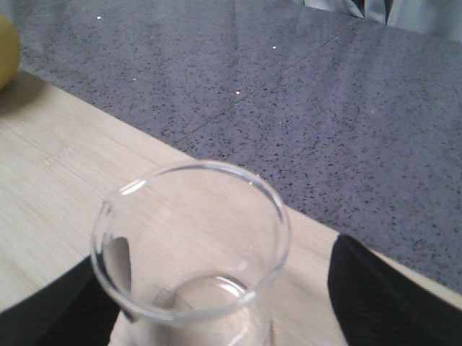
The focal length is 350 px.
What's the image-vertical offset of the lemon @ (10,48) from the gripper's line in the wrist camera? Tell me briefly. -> 6.1 centimetres up.
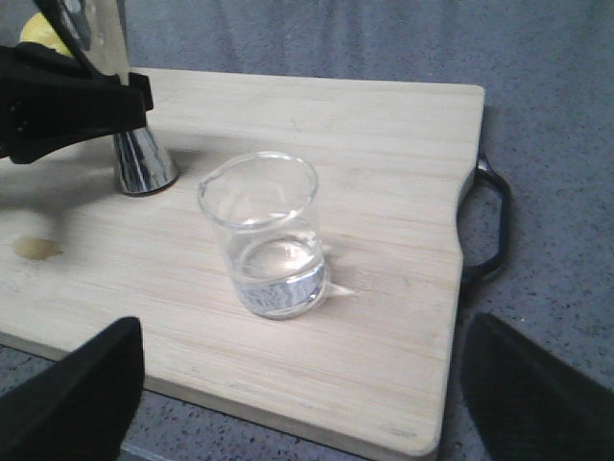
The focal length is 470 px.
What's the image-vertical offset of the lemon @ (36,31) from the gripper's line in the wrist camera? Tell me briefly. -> 7.9 centimetres up.
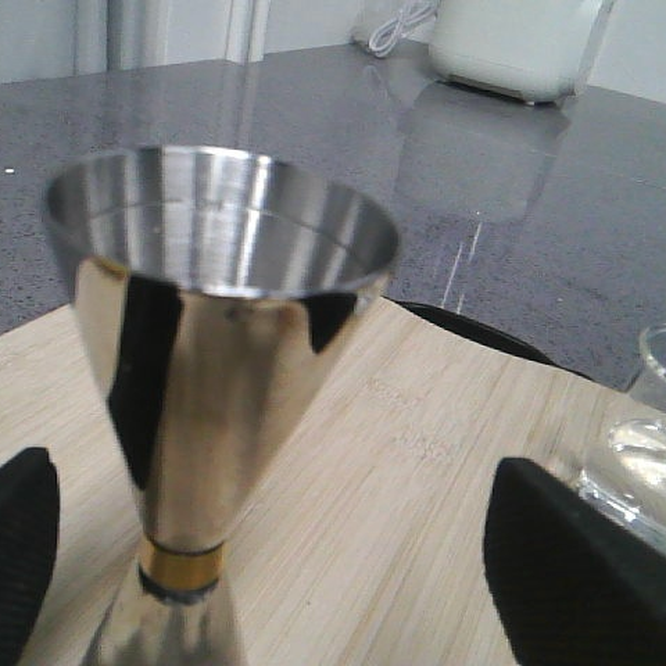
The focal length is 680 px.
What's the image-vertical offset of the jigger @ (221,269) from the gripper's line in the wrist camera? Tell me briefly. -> 4.0 centimetres up.
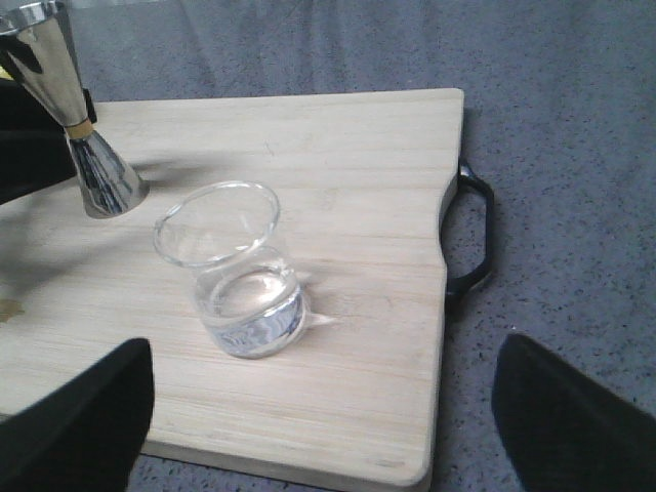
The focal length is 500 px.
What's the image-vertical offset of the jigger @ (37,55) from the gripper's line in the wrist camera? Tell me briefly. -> 6.6 centimetres up.
